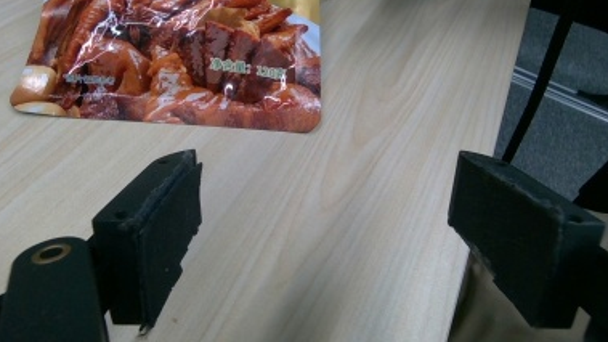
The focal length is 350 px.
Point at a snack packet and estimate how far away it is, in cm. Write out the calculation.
Pixel: (175, 42)
Edge pixels: (34, 44), (318, 44)
Span in the image = 318 - 34 = 284 px
Actual span ≈ 15.7 cm
Depth = focal length × actual span / span in the image = 350 × 15.7 / 284 = 19.3 cm
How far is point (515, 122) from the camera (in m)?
1.070
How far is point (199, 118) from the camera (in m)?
0.184
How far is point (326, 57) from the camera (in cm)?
22.4
